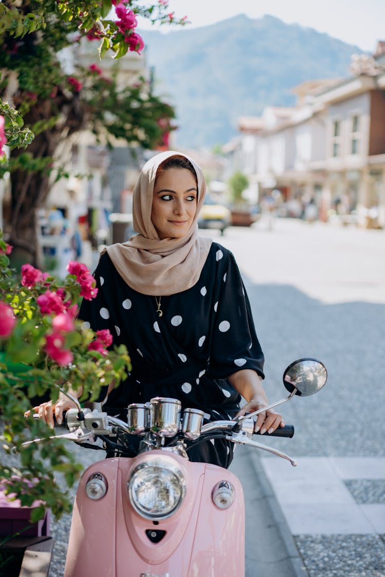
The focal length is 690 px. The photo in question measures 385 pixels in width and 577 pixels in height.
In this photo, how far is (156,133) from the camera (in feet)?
24.2

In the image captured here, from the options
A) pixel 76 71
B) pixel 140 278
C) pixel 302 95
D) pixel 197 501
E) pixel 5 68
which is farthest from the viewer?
pixel 302 95

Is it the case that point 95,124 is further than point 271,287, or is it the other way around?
point 271,287

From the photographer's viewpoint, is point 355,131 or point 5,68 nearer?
point 5,68

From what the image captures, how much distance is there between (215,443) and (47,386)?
0.98 meters

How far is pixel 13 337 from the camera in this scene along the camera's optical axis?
3.32ft

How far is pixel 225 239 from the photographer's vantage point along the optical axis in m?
24.1

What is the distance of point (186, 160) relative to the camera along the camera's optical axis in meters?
2.28

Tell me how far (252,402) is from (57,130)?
526 centimetres

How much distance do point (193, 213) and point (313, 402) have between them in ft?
13.0

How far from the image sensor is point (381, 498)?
396 centimetres

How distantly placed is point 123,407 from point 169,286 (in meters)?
0.44

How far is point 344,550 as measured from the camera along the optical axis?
3.34 metres

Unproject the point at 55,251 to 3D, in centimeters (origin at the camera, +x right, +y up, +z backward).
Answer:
(-178, 48, -898)

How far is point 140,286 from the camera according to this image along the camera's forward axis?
2221mm

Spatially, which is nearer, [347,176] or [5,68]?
[5,68]

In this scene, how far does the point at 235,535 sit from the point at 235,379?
0.63 meters

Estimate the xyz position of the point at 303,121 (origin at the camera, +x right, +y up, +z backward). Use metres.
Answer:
(7.05, 10.61, -43.91)

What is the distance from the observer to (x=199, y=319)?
2.26 metres

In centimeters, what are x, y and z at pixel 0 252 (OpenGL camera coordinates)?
(-53, 10, -193)

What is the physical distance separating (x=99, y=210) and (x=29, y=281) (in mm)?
14159

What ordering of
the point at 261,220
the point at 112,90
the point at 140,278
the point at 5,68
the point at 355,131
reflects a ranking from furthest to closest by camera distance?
the point at 261,220, the point at 355,131, the point at 112,90, the point at 5,68, the point at 140,278

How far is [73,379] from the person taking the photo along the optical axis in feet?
4.47
